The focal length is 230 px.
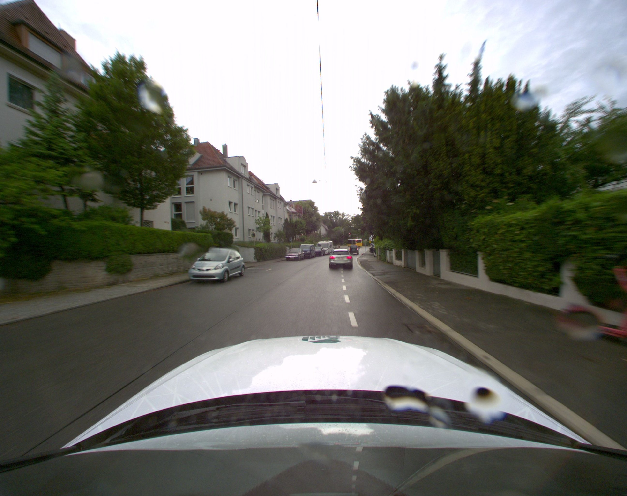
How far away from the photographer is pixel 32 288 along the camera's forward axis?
868cm

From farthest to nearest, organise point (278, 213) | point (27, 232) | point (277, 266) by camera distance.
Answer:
point (278, 213)
point (277, 266)
point (27, 232)

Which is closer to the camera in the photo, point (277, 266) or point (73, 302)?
point (73, 302)

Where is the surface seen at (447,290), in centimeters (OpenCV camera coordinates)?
(415, 138, 752)

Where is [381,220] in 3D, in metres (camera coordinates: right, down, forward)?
(2.91, -1.21, 10.79)

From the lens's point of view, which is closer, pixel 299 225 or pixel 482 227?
pixel 482 227

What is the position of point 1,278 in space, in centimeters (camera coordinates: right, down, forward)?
(-1133, 112, 840)

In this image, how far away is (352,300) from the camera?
6.87m

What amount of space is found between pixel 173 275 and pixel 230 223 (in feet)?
26.7

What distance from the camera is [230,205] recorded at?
87.4 feet

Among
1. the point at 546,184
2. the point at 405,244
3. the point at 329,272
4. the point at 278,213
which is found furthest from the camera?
the point at 278,213

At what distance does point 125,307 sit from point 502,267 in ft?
32.5

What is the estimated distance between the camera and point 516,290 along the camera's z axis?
231 inches

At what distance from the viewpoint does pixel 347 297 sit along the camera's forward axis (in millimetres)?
7299

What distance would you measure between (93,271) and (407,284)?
485 inches

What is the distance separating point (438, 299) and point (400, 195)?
399cm

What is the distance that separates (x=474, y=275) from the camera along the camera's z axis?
790 cm

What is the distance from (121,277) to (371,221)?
11.4 meters

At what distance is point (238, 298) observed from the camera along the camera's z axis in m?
7.42

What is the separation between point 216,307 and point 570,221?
7.80 meters

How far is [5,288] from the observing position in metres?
8.47

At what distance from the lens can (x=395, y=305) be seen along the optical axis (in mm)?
6315
